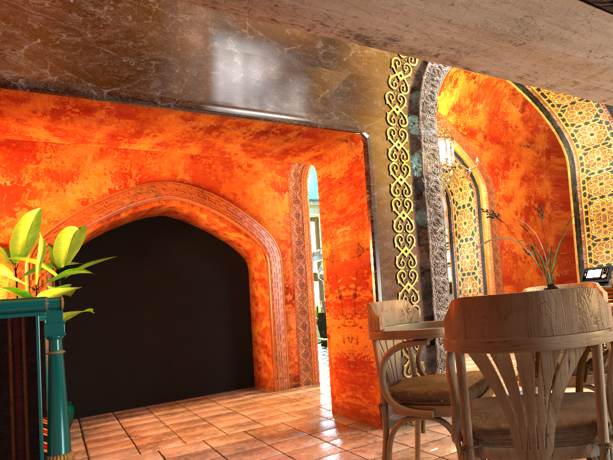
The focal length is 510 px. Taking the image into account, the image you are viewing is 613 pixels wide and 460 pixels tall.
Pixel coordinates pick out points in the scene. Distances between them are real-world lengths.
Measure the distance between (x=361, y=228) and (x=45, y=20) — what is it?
2725 millimetres

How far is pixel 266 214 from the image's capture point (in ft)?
25.5

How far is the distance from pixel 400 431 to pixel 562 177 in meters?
8.30

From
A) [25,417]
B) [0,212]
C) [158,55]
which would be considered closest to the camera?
[25,417]

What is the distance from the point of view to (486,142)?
31.8 ft

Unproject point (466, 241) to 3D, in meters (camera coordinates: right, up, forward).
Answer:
(3.15, -0.20, 9.88)

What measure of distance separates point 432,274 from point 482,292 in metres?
5.17

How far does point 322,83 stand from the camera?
4.73 metres

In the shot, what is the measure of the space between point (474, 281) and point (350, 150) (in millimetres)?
5635

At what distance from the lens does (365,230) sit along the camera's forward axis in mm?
4818

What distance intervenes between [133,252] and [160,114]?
154 inches

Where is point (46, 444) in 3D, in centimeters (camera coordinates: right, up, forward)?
(-143, -123, 327)

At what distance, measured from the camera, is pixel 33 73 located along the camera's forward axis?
3.90 metres

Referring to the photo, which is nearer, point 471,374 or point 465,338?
point 465,338

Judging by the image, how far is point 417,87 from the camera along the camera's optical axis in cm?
515

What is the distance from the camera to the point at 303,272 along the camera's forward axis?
783cm

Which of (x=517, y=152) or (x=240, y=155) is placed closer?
(x=240, y=155)

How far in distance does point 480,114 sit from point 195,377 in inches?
266

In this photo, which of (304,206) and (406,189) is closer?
(406,189)

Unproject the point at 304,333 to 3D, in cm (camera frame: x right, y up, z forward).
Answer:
(-1, -153, 769)

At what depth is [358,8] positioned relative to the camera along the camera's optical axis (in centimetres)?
233

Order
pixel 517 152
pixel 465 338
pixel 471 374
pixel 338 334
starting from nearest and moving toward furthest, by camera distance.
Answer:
pixel 465 338 < pixel 471 374 < pixel 338 334 < pixel 517 152

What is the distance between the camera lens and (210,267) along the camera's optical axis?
8.18 meters
